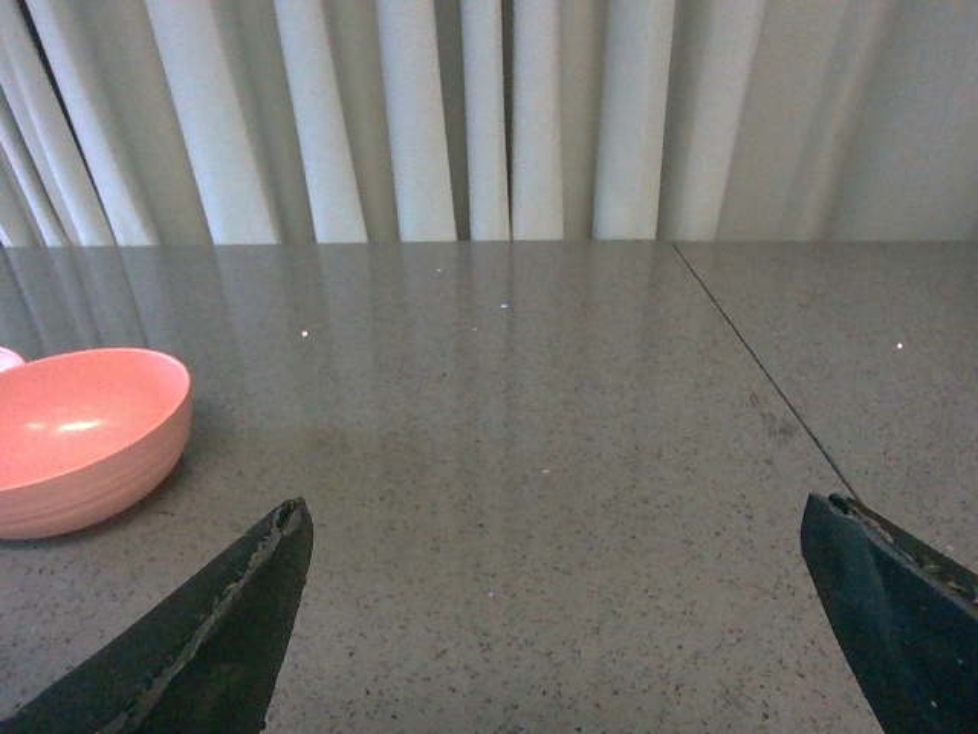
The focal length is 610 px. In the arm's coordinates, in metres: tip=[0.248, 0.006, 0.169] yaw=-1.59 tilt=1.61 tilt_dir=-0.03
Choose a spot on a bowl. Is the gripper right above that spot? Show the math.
Bowl: at (77, 435)
Spot straight below the gripper: below the image
Gap right in the image ≈ -0.268 m
Gap up in the image ≈ 0.235 m
Image right, in the arm's axes = (cos(yaw), sin(yaw)) = (cos(-1.59), sin(-1.59)) = (-0.019, -1.000)
Image up, in the arm's axes = (-sin(yaw), cos(yaw)) = (1.000, -0.019)
Move = gap right × image right + gap up × image up = -0.268 × (-0.019, -1.000) + 0.235 × (1.000, -0.019) = (0.240, 0.264) m
New position = tip + move = (0.248, 0.006) + (0.240, 0.264) = (0.488, 0.270) m
Distance to move = √(0.240² + 0.264²) = 0.357 m
Lined up (within 0.02 m)? 0.357 ≥ 0.02, so no
